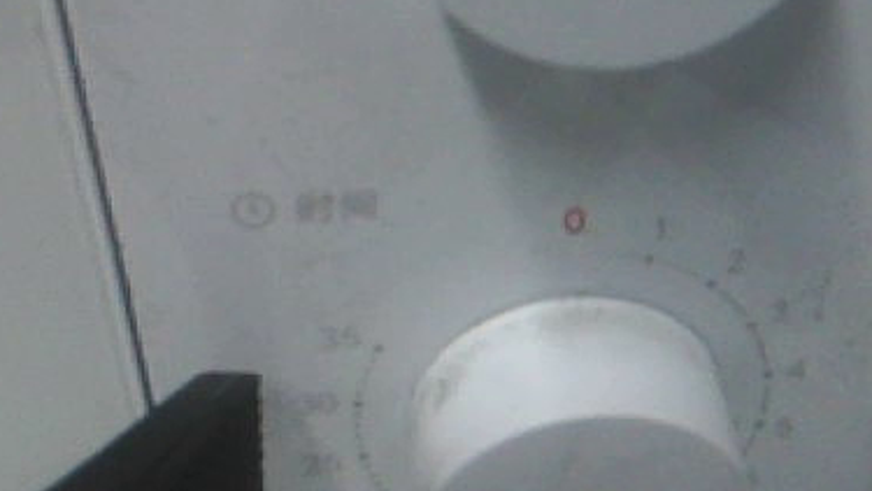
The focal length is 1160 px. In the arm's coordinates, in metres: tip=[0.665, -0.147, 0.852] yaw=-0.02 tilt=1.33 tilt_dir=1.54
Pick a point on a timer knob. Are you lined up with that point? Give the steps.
Timer knob: pixel (582, 487)
Where the gripper would land, going straight down: (579, 464)
Gap right in the picture ≈ 0.001 m
Gap up in the picture ≈ 0.000 m
Picture right, in the arm's axes = (cos(yaw), sin(yaw)) = (cos(-0.02), sin(-0.02)) = (1.000, -0.020)
Picture up, in the arm's axes = (-sin(yaw), cos(yaw)) = (0.020, 1.000)
Move = gap right × picture right + gap up × picture up = 0.001 × (1.000, -0.020) + 0.000 × (0.020, 1.000) = (0.001, 0.000) m
Target = tip + move = (0.665, -0.147) + (0.001, 0.000) = (0.666, -0.147) m
Length of the move = √(0.001² + 0.000²) = 0.001 m
Lined up (within 0.02 m)? 0.001 < 0.02, so yes
